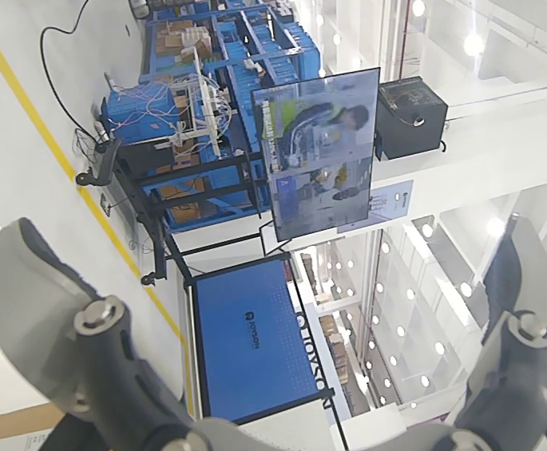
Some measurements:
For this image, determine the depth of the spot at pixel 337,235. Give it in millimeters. 3991 mm.
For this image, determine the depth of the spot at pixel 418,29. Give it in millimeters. 4699 mm.
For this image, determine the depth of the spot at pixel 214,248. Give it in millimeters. 3914 mm.
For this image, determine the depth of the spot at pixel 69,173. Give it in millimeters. 2102 mm.
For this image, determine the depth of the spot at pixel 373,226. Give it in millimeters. 3955 mm.
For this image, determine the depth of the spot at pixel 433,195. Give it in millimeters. 3694 mm.
